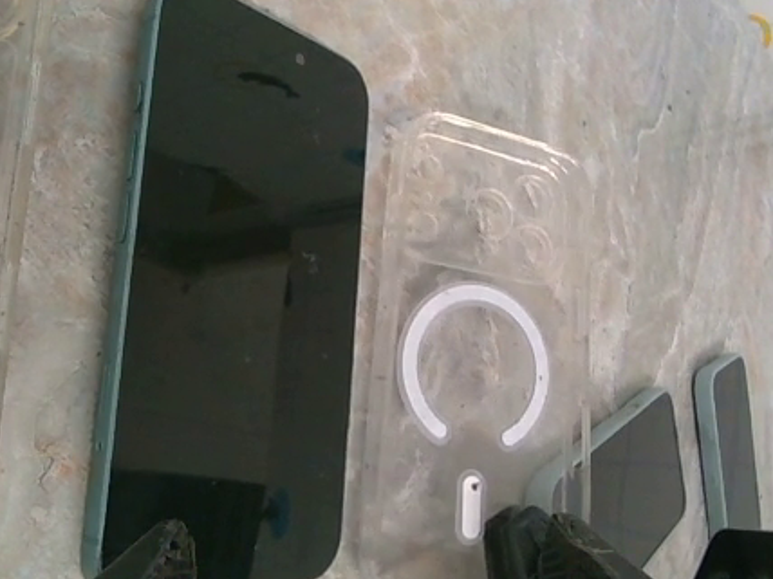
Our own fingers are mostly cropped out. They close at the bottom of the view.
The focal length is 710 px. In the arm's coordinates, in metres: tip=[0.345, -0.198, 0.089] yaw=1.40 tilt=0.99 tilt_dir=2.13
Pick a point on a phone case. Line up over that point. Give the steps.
Phone case: pixel (479, 381)
Going straight down, the gripper lands at: (90, 498)
Gap right in the picture ≈ 0.151 m
Gap up in the picture ≈ 0.024 m
Picture right, in the arm's axes = (cos(yaw), sin(yaw)) = (cos(1.40), sin(1.40)) = (0.170, 0.985)
Picture up, in the arm's axes = (-sin(yaw), cos(yaw)) = (-0.985, 0.170)
Move = gap right × picture right + gap up × picture up = 0.151 × (0.170, 0.985) + 0.024 × (-0.985, 0.170) = (0.002, 0.153) m
Goal = tip + move = (0.345, -0.198) + (0.002, 0.153) = (0.347, -0.045) m
Length of the move = √(0.002² + 0.153²) = 0.153 m
Lined up before the move (within 0.02 m)? 0.153 ≥ 0.02, so no
